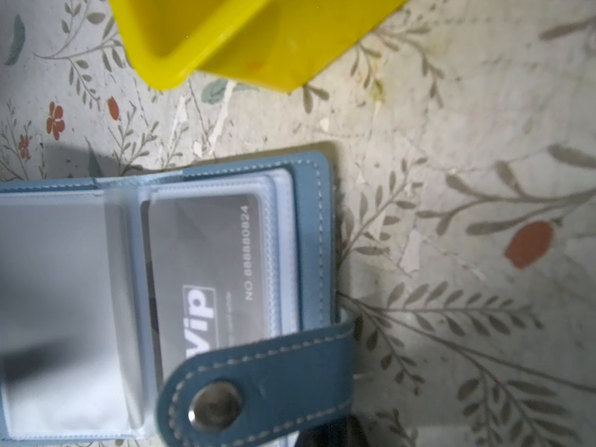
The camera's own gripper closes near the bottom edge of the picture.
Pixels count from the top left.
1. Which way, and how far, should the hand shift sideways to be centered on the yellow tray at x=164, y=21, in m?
Left: 0.035 meters.
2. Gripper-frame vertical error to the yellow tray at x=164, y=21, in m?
Up: 0.100 meters.
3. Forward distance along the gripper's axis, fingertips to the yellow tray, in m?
Approx. 0.014 meters.
